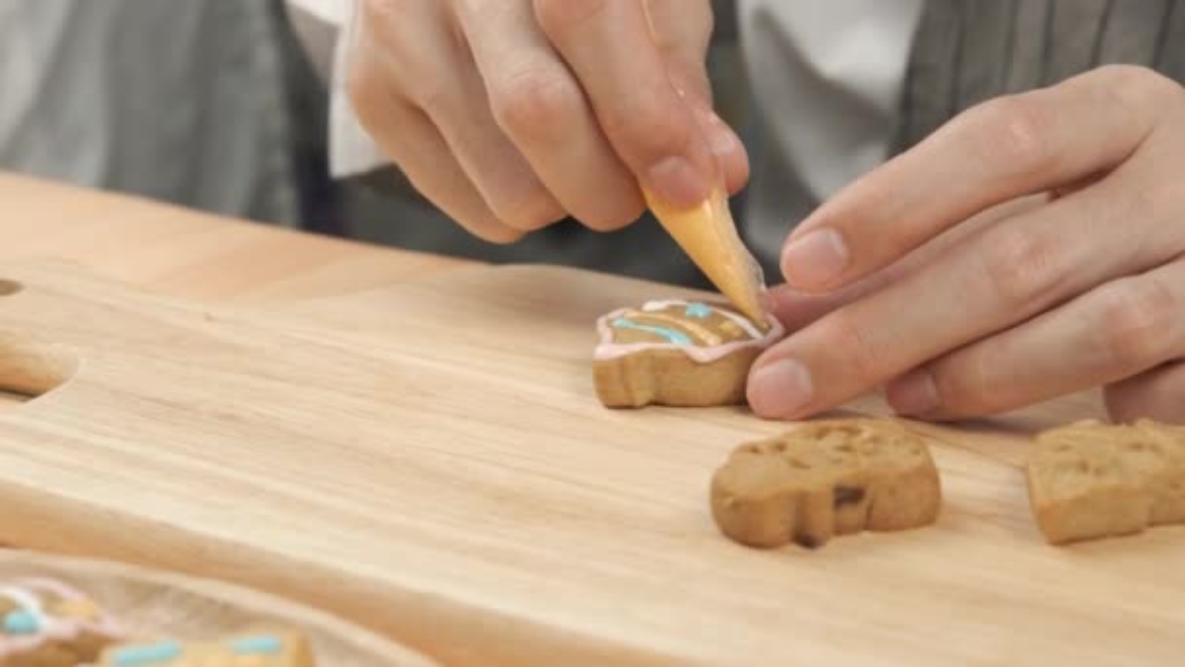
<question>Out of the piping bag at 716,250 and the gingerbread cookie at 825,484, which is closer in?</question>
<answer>The gingerbread cookie.</answer>
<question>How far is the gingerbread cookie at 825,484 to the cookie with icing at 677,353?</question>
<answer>Around 7.9 cm.</answer>
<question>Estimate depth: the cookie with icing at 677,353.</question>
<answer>Around 56.7 cm.</answer>
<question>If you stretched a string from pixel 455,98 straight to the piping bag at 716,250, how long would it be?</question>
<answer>Around 8.0 cm.</answer>
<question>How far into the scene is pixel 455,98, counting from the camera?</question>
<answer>Around 60.7 cm.</answer>
